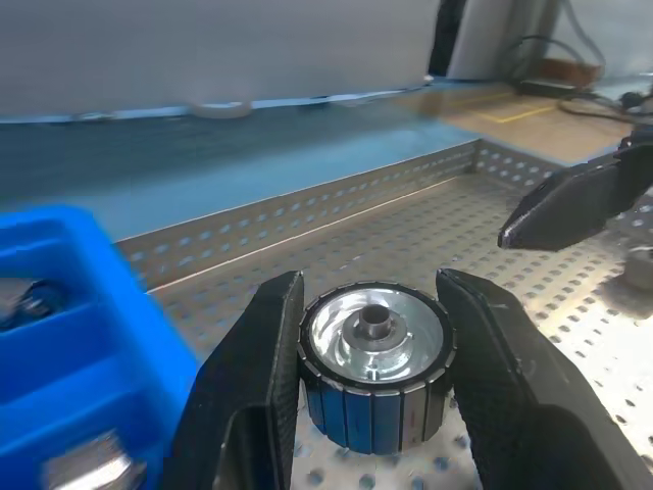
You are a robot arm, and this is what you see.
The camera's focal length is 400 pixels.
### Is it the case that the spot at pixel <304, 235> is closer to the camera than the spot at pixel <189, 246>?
no

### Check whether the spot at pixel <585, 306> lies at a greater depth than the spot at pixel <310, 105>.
no

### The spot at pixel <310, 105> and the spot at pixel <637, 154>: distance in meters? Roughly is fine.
0.59

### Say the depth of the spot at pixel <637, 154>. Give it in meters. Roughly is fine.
0.14

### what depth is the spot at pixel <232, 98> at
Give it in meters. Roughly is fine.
0.59

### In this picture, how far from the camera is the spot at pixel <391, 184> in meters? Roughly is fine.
0.38

